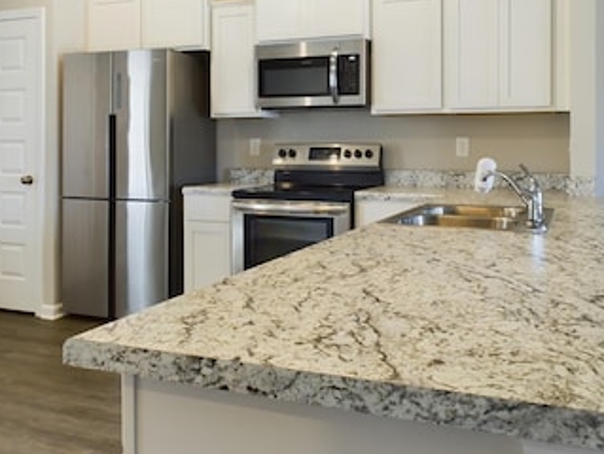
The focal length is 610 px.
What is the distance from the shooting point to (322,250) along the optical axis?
1553 millimetres

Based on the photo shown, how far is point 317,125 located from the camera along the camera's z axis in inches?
168

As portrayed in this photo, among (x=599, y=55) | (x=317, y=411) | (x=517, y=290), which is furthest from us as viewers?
(x=599, y=55)

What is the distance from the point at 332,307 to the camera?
1.01 m

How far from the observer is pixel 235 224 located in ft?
12.5

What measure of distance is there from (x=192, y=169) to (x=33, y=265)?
50.7 inches

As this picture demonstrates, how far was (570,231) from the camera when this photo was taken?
6.11 feet

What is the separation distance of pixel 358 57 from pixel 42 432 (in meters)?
2.52

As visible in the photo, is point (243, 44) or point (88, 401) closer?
point (88, 401)

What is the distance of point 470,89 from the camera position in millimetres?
3519

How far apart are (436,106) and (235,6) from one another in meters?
1.52

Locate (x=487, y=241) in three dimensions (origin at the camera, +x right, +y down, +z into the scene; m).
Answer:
(0.50, 0.03, 1.66)

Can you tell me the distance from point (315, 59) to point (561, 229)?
88.2 inches

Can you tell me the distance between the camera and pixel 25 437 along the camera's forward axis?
8.60ft

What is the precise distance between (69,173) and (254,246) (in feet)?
4.77

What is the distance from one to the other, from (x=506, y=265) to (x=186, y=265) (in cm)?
298

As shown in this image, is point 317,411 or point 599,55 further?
point 599,55

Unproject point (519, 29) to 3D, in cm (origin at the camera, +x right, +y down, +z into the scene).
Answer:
(124, -113, 335)

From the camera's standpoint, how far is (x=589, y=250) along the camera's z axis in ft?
5.02

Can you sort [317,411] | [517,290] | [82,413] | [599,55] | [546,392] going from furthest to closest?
1. [599,55]
2. [82,413]
3. [517,290]
4. [317,411]
5. [546,392]

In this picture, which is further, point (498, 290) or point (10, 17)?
point (10, 17)

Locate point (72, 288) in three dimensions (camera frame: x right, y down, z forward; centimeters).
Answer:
(-154, 39, 428)

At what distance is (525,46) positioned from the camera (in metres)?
3.35
